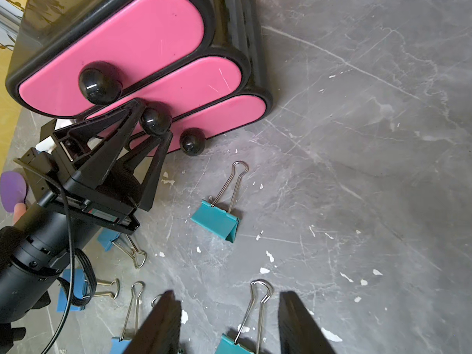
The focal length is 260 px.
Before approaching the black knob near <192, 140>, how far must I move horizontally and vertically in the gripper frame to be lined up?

1.4 inches left, then 0.9 inches down.

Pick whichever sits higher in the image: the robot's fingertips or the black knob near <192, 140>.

The black knob near <192, 140>.

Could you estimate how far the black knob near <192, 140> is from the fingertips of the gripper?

8.1 inches.

